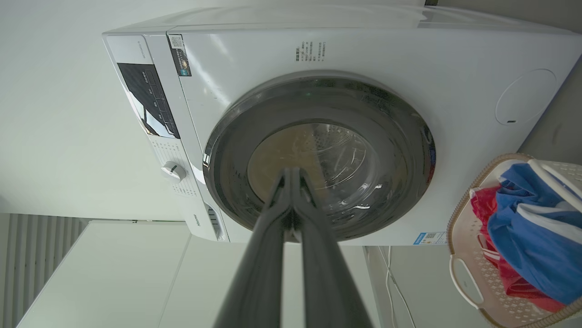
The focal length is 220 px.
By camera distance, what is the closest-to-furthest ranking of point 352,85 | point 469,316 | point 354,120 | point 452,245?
point 352,85 → point 354,120 → point 452,245 → point 469,316

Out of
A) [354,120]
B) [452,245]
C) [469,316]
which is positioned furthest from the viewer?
[469,316]

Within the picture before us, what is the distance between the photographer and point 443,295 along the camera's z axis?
0.788 m

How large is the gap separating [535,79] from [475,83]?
0.380 feet

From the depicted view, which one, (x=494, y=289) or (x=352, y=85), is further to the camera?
(x=494, y=289)

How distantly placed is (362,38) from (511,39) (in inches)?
9.76

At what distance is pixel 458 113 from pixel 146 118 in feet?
2.053

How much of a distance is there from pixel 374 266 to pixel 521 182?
1.166 meters

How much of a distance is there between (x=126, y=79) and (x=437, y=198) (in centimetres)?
74.5

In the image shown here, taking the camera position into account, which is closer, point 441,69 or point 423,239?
point 441,69

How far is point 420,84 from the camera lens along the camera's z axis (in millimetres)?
391

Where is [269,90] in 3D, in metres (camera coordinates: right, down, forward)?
(-0.032, -0.115, 0.362)

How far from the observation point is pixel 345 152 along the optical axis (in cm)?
53.8

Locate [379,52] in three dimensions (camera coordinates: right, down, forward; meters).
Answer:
(0.147, -0.177, 0.360)

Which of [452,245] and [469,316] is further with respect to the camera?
[469,316]

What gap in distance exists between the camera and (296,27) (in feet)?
1.140

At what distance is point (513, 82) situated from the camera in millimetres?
387

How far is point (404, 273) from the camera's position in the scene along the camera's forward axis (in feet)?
3.536

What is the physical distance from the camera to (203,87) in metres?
0.405

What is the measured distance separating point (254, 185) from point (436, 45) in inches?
17.90

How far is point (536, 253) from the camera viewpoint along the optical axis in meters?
0.349

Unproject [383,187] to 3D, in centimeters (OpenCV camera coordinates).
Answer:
(22.4, 6.1, 53.3)

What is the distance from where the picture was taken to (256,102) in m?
0.371
